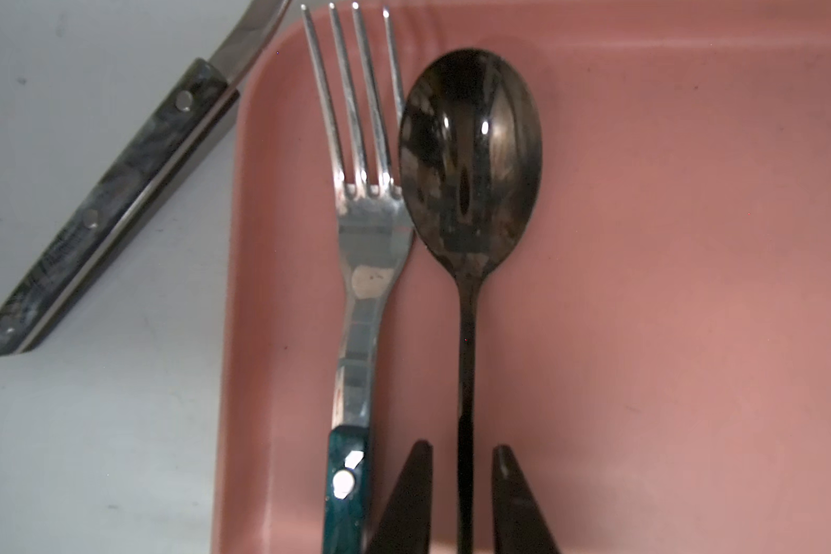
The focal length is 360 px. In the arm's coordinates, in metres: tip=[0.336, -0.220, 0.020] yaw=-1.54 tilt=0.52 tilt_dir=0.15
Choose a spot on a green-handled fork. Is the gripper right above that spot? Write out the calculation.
Green-handled fork: pixel (368, 232)
Spot straight below the gripper: (466, 451)
Gap right in the image ≈ -0.028 m
Gap up in the image ≈ 0.058 m
Image right, in the arm's axes = (cos(yaw), sin(yaw)) = (cos(-1.54), sin(-1.54)) = (0.031, -1.000)
Image up, in the arm's axes = (-sin(yaw), cos(yaw)) = (1.000, 0.031)
Move = gap right × image right + gap up × image up = -0.028 × (0.031, -1.000) + 0.058 × (1.000, 0.031) = (0.057, 0.030) m
Goal = tip + move = (0.336, -0.220) + (0.057, 0.030) = (0.393, -0.190) m
Distance to move = √(0.057² + 0.030²) = 0.064 m
Lined up (within 0.02 m)? 0.064 ≥ 0.02, so no
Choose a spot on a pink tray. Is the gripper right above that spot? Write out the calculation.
Pink tray: pixel (733, 275)
Spot straight below the gripper: (466, 451)
Gap right in the image ≈ 0.073 m
Gap up in the image ≈ 0.046 m
Image right, in the arm's axes = (cos(yaw), sin(yaw)) = (cos(-1.54), sin(-1.54)) = (0.031, -1.000)
Image up, in the arm's axes = (-sin(yaw), cos(yaw)) = (1.000, 0.031)
Move = gap right × image right + gap up × image up = 0.073 × (0.031, -1.000) + 0.046 × (1.000, 0.031) = (0.048, -0.072) m
Goal = tip + move = (0.336, -0.220) + (0.048, -0.072) = (0.384, -0.292) m
Distance to move = √(0.048² + (-0.072)²) = 0.087 m
Lined up (within 0.02 m)? 0.087 ≥ 0.02, so no
